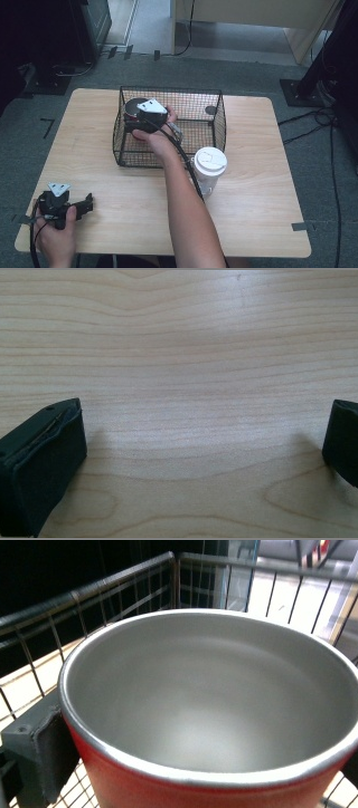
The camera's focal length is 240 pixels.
the depth at the surface at (29,564)?
About 0.89 metres.
Which of the surface at (79,562) and the surface at (309,618) is at the front, depth-wise?
The closer one is the surface at (79,562).
Between the surface at (29,564) and the surface at (294,556), what's the distance?
The distance is about 2.62 metres.
Figure out the depth difference between the surface at (281,554) and the closer surface at (288,611)
The surface at (281,554) sits 0.64 metres further back.
which one closer to camera, the surface at (87,564) or the surface at (294,556)?
The surface at (87,564) is nearer the lens.
what is distance between the surface at (309,618) and the surface at (79,562)
I'd say 1.67 metres.
